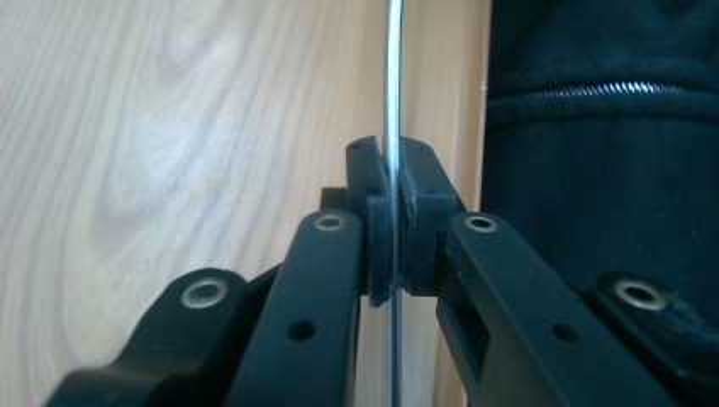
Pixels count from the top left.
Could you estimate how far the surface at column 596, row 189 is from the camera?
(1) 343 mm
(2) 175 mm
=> 2
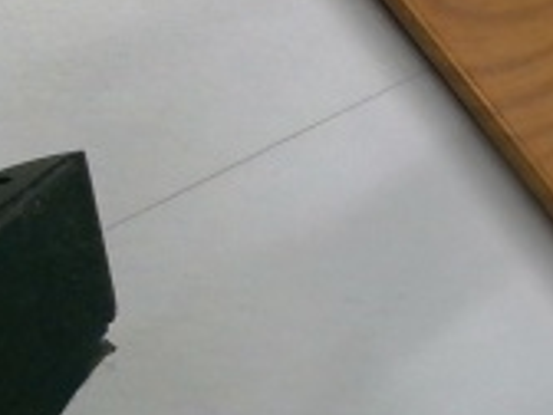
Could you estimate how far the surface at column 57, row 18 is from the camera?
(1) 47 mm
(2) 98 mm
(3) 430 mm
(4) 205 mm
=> 4
